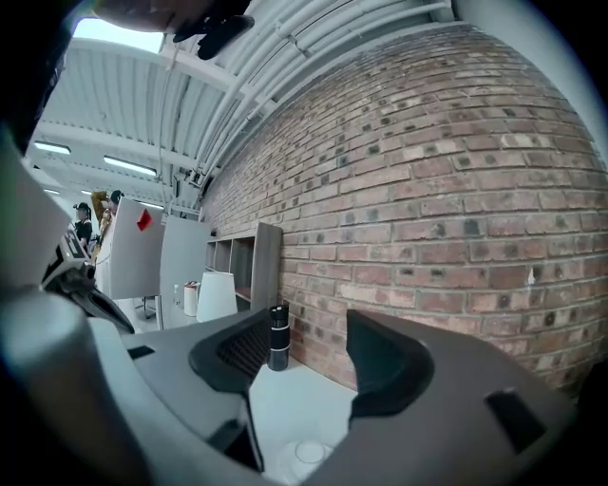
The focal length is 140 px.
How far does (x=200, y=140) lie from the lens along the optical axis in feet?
5.813

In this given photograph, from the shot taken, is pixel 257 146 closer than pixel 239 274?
No

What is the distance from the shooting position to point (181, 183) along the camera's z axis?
104.86 inches

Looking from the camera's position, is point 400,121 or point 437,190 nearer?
point 437,190

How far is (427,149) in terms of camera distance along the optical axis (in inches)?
12.00

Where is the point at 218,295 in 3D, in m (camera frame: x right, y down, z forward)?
(-0.307, 0.188, 0.435)

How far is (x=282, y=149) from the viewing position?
81.9cm

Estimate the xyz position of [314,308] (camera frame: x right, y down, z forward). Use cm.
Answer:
(3.0, 24.4, 49.9)

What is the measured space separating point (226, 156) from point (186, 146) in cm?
92.0

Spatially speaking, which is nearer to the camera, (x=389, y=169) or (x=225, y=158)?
(x=389, y=169)

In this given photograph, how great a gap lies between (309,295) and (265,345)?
46.3cm

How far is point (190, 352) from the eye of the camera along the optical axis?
0.116 feet

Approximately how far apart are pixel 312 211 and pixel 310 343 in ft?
1.716

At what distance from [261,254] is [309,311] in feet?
0.982

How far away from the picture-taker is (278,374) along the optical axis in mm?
414

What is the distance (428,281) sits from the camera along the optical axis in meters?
0.284

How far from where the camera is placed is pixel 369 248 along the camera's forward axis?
0.403 m
